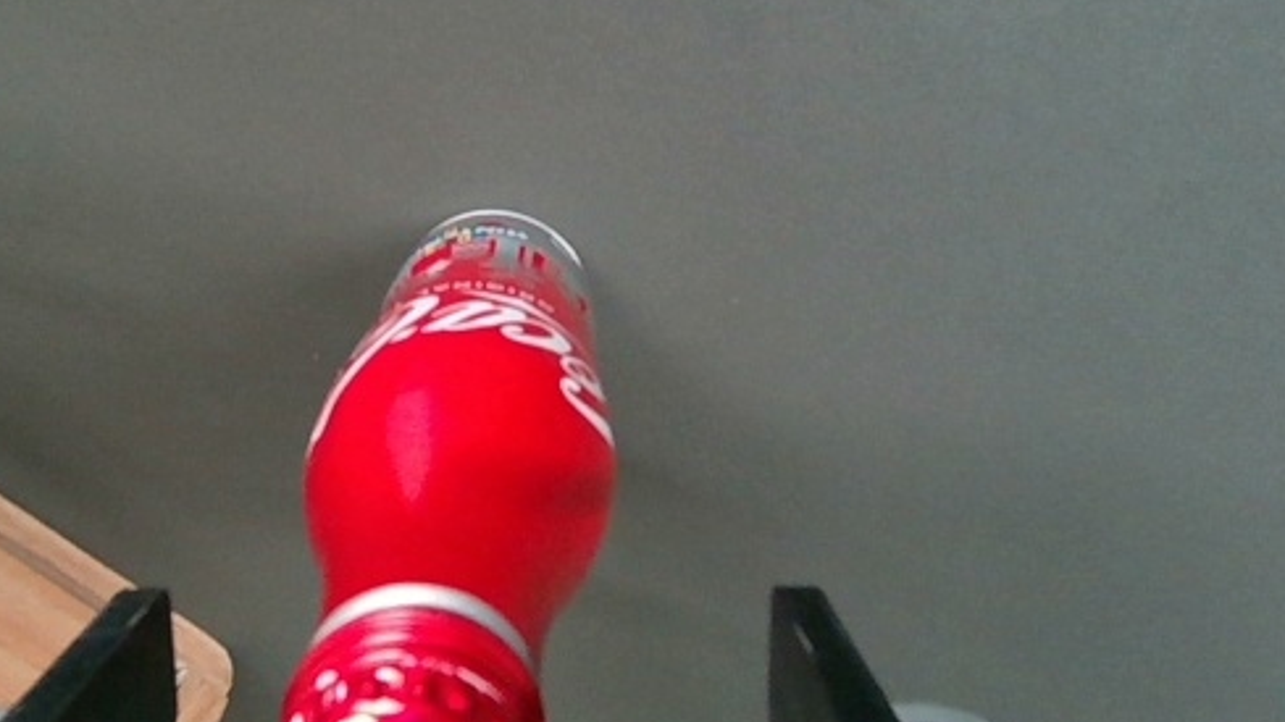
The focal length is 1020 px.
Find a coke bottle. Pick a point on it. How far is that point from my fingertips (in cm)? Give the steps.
Where the fingertips would meet: at (461, 606), depth ≈ 15.5 cm
Coke bottle: at (455, 492), depth ≈ 14.3 cm
Ahead = object depth − fingertip depth = 14.3 − 15.5 = -1.2 cm
Right of the fingertips ≈ 0.0 cm
Down from the fingertips ≈ -2.0 cm
Total distance = √(ahead² + right² + down²) = √((-1.2)² + 0.0² + (-2.0)²) = 2.3 cm
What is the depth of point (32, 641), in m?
0.251
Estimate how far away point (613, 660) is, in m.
0.305
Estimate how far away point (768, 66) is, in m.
0.264
